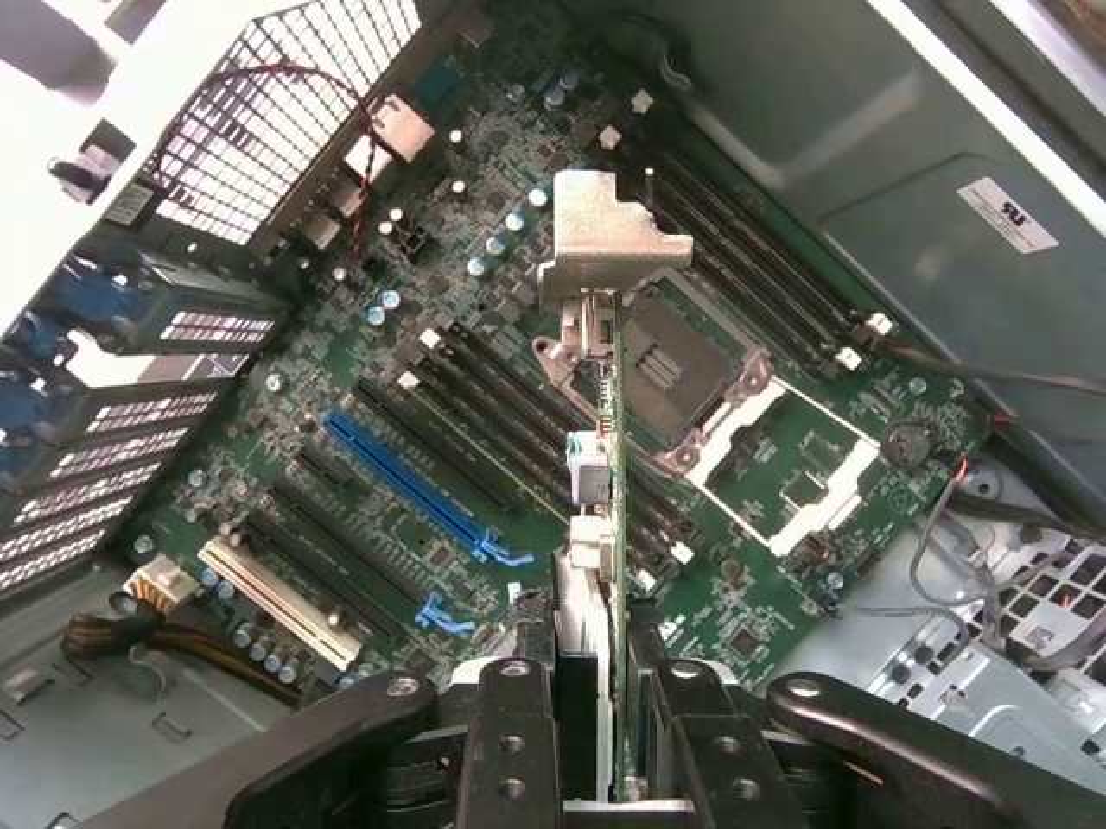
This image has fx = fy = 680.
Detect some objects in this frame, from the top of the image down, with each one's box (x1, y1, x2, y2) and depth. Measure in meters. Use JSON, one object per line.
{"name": "green computer motherboard", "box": [119, 2, 985, 684], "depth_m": 0.294}
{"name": "thin red black wire", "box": [152, 62, 377, 254], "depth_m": 0.267}
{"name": "black power cable", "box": [881, 342, 1106, 396], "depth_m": 0.291}
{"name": "thin red black wire", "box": [990, 413, 1106, 446], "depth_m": 0.319}
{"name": "black power cable", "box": [947, 490, 1104, 539], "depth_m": 0.338}
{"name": "black power cable", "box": [60, 592, 299, 706], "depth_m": 0.255}
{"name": "black power cable", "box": [1013, 608, 1106, 672], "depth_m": 0.254}

